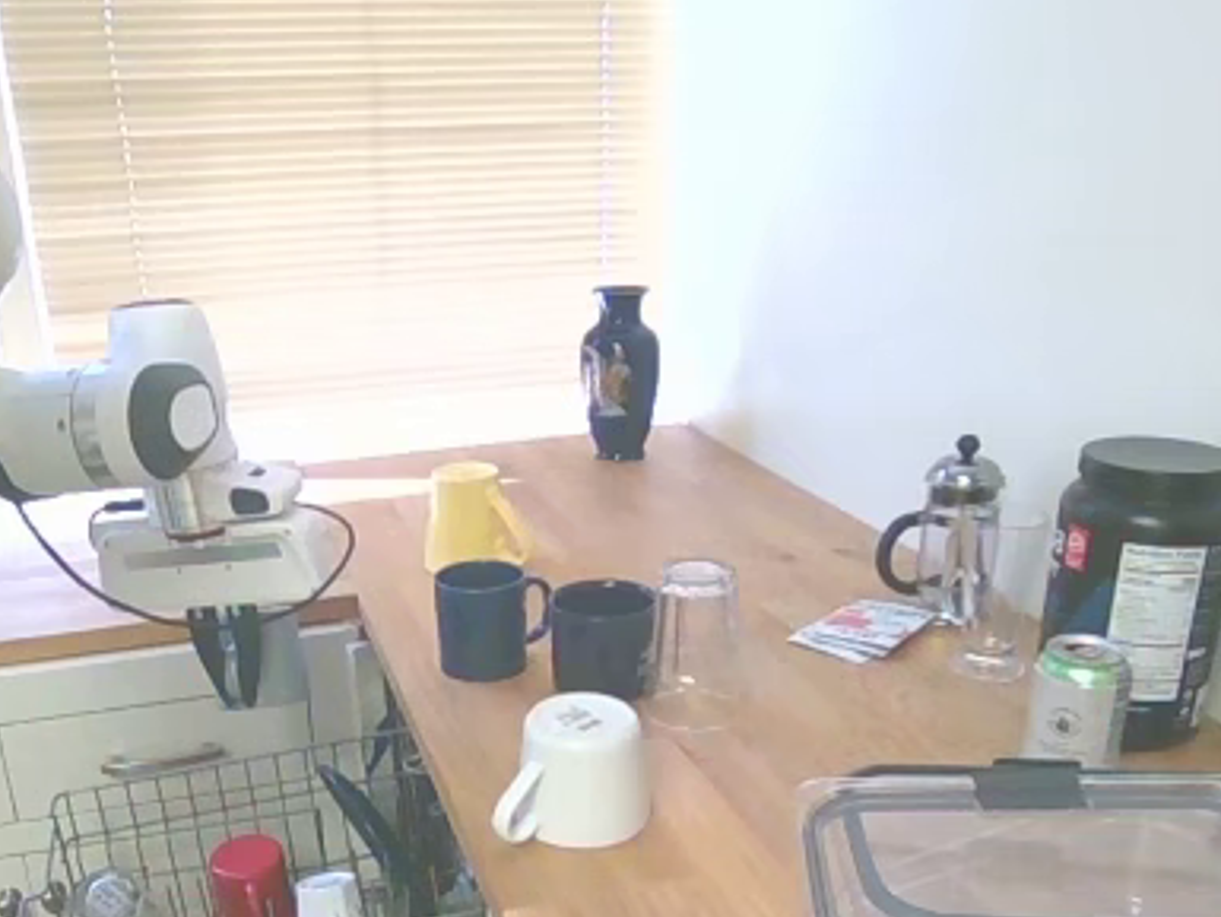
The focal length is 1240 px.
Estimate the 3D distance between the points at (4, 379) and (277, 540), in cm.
24.4
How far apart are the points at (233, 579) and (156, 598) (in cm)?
7.5
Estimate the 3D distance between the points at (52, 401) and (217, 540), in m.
0.191
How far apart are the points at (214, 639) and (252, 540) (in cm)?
10.4
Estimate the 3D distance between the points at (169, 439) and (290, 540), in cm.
15.1
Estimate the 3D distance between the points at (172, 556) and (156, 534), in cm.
2.3
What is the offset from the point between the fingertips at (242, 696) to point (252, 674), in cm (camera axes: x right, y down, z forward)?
1.1, -2.0, -1.7
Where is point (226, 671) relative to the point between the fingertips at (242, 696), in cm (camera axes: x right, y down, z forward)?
-1.2, -2.3, -1.5
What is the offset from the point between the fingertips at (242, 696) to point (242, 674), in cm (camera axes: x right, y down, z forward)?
0.3, -2.1, -2.2
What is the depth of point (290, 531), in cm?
101.5
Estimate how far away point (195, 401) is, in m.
0.935
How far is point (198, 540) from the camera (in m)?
1.030
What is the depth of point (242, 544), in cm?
103.9
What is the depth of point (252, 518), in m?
1.016
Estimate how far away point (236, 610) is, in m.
1.071
